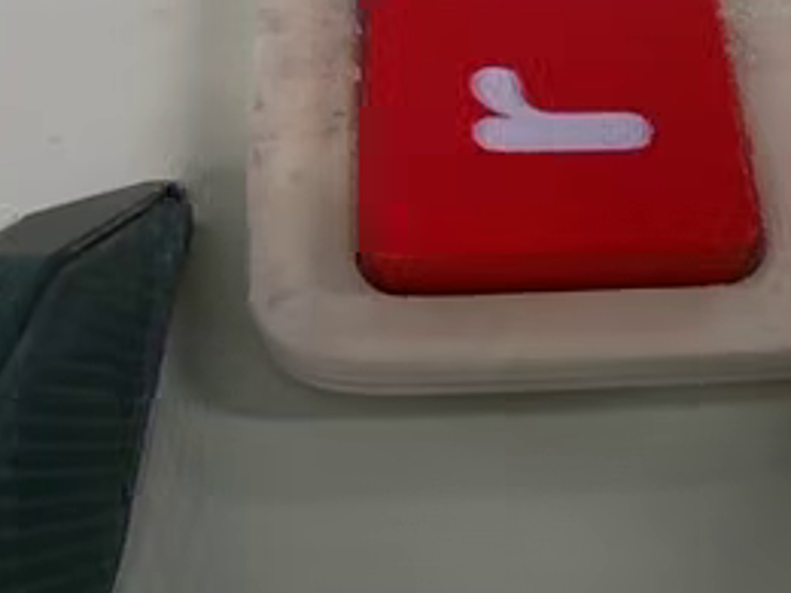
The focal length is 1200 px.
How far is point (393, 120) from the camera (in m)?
0.10
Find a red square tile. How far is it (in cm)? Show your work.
Location: (549, 132)
Endpoints: (361, 124), (741, 119)
Apparent size = sqrt((741 - 361)^2 + (124 - 119)^2) = 380 px
Physical size ≈ 3.0 cm
Distance = focal length * physical size / apparent size = 1200 * 3.0 / 380 = 9.5 cm
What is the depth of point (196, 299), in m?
0.11
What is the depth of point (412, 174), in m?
0.09
